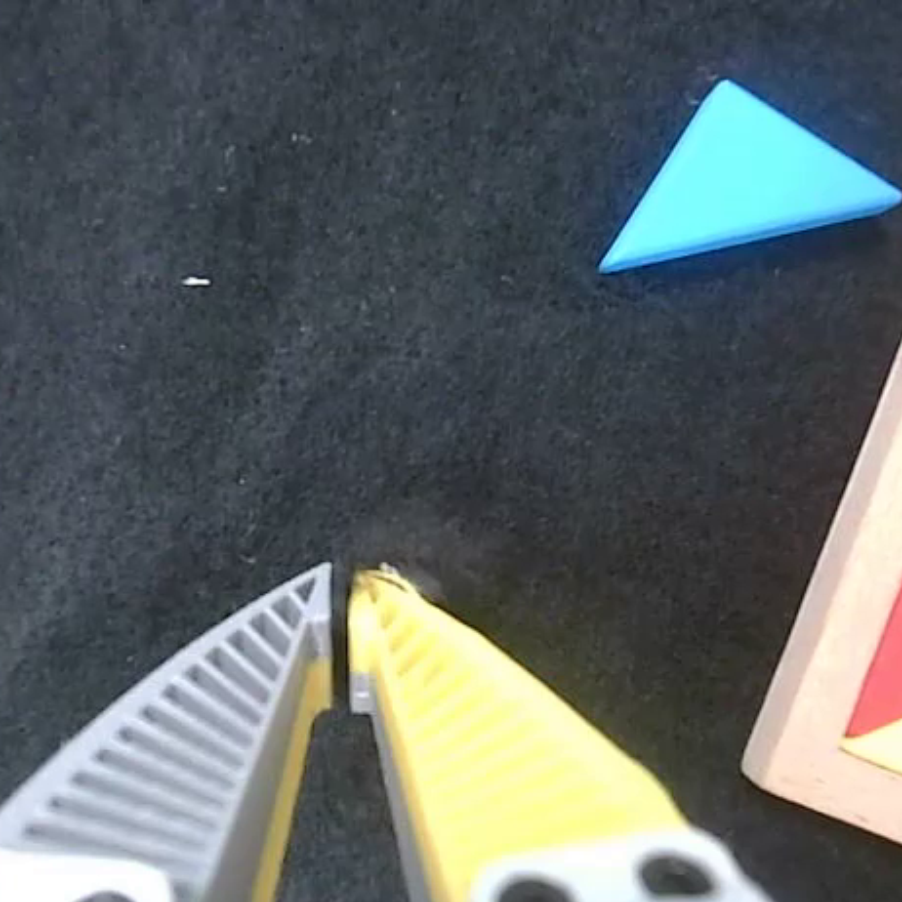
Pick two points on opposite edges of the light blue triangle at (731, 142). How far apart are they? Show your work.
Real span ≈ 2.5 cm
Edge pixels: (718, 83), (753, 243)
Span in the image = √((753 - 718)² + (243 - 83)²) = 164 px
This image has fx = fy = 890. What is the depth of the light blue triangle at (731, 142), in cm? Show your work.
Depth = focal length · real span / span in the image = 890 · 2.5 / 164 = 13.6 cm
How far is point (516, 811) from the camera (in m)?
0.085
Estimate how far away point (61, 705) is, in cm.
14.5
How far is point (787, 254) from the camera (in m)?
0.146
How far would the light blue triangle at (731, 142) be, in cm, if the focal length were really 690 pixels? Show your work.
Depth = focal length · real span / span in the image = 690 · 2.5 / 164 = 10.5 cm
